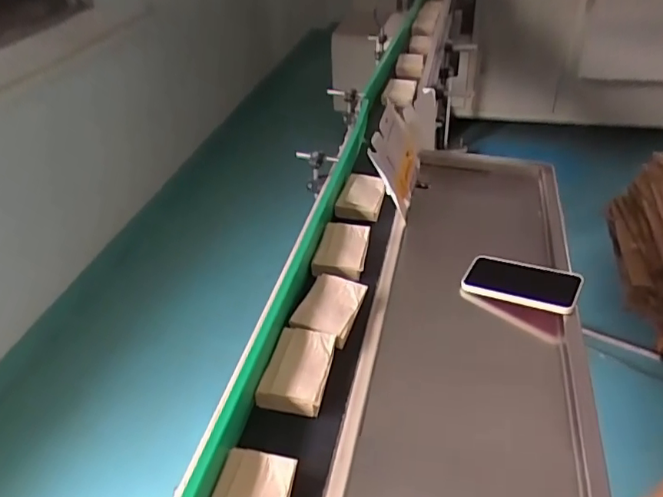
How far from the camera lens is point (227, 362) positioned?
185.4 cm

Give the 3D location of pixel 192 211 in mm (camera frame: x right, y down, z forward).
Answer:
(-386, -102, 1484)

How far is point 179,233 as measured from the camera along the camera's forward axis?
152.3 centimetres

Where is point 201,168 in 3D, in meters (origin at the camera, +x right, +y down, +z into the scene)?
(-0.337, -0.208, 1.391)

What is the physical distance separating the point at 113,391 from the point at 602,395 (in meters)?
1.57

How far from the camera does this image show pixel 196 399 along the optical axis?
6.009ft

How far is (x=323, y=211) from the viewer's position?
886 millimetres

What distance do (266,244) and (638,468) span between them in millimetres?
1288

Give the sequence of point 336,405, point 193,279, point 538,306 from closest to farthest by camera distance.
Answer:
point 336,405
point 538,306
point 193,279

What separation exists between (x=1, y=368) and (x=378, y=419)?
42.94 inches

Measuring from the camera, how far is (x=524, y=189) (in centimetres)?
118.5

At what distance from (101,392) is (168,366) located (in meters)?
0.21

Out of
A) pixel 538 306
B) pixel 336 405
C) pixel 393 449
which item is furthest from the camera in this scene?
pixel 393 449

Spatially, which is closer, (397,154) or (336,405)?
(336,405)

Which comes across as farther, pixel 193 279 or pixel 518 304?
pixel 193 279

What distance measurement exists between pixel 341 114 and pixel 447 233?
0.42 m

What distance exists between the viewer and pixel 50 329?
1.47 meters

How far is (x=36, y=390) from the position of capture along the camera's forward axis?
1.50m

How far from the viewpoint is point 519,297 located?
2.407 feet

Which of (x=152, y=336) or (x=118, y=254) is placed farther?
(x=152, y=336)

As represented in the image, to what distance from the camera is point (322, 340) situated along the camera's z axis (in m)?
0.67

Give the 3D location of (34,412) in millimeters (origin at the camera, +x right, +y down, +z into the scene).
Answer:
(-834, 461, 1504)

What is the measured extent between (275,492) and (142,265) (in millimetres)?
1179
